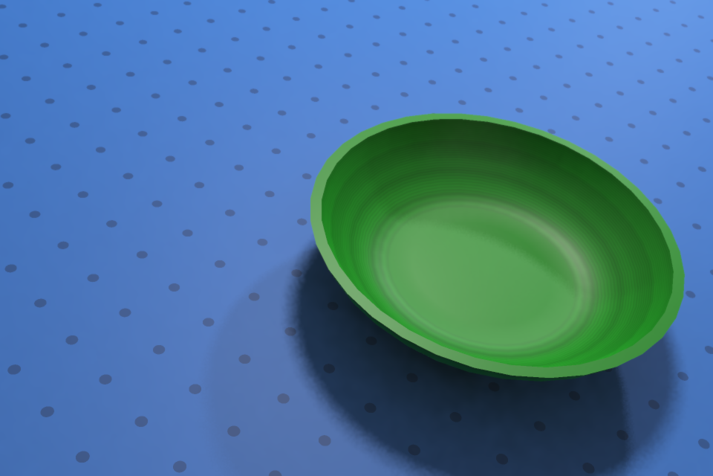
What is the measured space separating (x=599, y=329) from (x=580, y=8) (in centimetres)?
19.9

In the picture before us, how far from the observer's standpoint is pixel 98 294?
225 mm

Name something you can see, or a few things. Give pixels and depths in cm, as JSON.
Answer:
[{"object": "bowl", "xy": [496, 247], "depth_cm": 25.4}]

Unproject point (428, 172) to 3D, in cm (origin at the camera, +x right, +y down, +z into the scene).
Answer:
(2.2, -2.0, 26.7)

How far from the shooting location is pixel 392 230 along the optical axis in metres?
0.252

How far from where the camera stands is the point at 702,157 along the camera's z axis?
311 mm

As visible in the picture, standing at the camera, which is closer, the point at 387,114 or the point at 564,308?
the point at 564,308

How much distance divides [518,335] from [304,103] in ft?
0.384

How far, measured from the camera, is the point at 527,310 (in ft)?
0.779

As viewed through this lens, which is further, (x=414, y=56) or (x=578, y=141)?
(x=414, y=56)

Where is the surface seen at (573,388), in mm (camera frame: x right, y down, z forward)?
(56, 39, 225)

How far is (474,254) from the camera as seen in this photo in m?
0.251

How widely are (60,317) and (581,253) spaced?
146mm

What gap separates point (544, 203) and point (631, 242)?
0.030 m

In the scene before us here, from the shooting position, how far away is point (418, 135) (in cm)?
26.5

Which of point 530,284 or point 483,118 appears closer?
point 530,284

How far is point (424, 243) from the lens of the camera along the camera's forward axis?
0.251 metres

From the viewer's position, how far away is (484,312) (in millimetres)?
235
